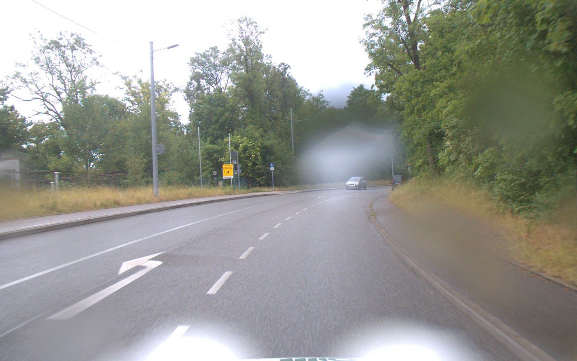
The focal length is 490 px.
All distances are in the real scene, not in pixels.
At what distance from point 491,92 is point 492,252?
7.56 m

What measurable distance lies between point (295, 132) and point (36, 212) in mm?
56199

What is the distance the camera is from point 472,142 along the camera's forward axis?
43.9 ft

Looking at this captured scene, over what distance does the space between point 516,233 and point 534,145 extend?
2.22 m

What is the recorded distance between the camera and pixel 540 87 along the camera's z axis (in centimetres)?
997

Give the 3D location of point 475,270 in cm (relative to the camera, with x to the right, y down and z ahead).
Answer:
(275, 133, 732)

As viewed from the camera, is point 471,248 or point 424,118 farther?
point 424,118

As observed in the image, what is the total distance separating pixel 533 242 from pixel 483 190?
4.79 metres

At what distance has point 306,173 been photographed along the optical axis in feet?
218

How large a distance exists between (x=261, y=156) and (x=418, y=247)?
45.8 metres

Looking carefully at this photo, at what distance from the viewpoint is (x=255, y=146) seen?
5405cm

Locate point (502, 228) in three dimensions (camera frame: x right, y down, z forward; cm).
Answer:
(396, 91, 918)

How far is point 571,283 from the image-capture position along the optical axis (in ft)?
19.7

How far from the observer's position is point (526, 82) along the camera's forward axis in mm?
9821

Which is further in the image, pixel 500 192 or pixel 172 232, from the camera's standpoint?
pixel 172 232

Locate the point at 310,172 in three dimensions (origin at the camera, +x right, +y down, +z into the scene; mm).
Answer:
(2796, -846, 78621)

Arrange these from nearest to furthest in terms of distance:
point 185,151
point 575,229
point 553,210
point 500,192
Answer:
1. point 575,229
2. point 553,210
3. point 500,192
4. point 185,151

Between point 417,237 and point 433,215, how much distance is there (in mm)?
2495

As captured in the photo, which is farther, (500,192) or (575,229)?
(500,192)

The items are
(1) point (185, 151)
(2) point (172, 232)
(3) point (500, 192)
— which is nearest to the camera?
(3) point (500, 192)

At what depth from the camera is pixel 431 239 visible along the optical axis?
1115 cm

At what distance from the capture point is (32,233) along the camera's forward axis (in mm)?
12425

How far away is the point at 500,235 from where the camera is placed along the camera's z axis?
8.96 m
